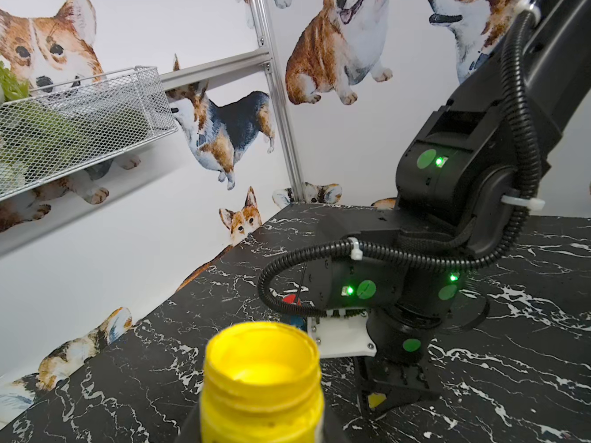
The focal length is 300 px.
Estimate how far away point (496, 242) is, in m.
0.185
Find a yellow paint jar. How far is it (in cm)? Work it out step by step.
Position in the image: (262, 394)
Edges: (201, 419), (321, 419)
Span in pixels = 321 - 201 = 120 px
Real span: about 2.9 cm
Distance from the camera = focal length * real span / span in pixels = 300 * 2.9 / 120 = 7.2 cm
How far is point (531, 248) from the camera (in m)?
0.516
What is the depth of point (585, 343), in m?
0.362
